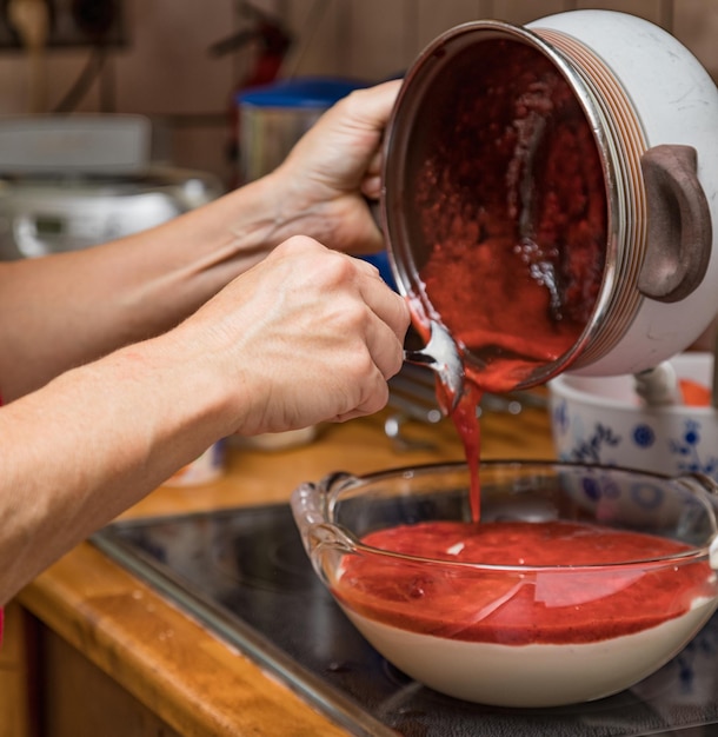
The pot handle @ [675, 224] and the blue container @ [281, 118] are 71.4 cm apart.
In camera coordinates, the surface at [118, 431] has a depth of 92.6 cm.
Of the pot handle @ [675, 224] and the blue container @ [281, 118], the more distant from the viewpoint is the blue container.
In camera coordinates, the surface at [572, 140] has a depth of 116.3 cm.
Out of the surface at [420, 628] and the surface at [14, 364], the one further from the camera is the surface at [14, 364].
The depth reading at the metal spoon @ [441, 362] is 112.5 cm.
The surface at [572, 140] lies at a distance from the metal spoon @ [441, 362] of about 15.4 cm.
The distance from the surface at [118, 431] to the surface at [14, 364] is 43.2 cm.
